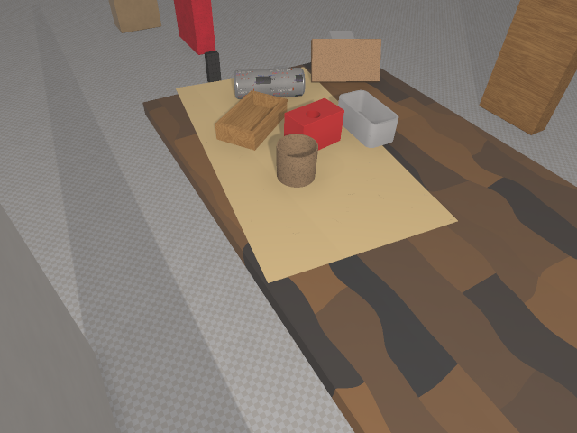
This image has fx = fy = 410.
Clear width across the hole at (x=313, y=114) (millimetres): 24
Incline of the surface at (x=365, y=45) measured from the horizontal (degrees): 57
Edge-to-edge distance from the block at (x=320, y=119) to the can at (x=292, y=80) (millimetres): 100
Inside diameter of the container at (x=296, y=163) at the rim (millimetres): 58
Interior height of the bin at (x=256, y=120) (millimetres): 23
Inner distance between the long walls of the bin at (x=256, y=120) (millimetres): 58
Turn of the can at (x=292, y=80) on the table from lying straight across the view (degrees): 9
